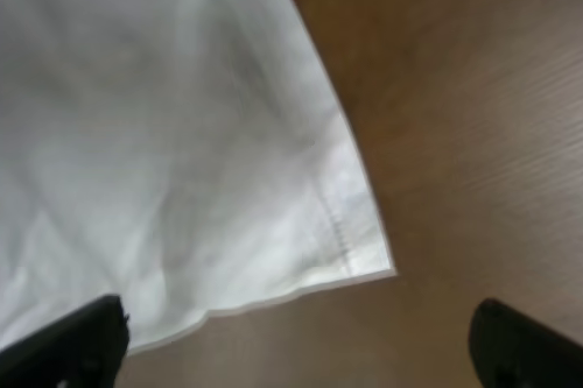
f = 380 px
Tell me how much farther the gripper must advance to line up with the white fabric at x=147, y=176. (in inches) Leave out the unit.
3.4
Does reaching the white fabric mean moving the hand left or right?
left
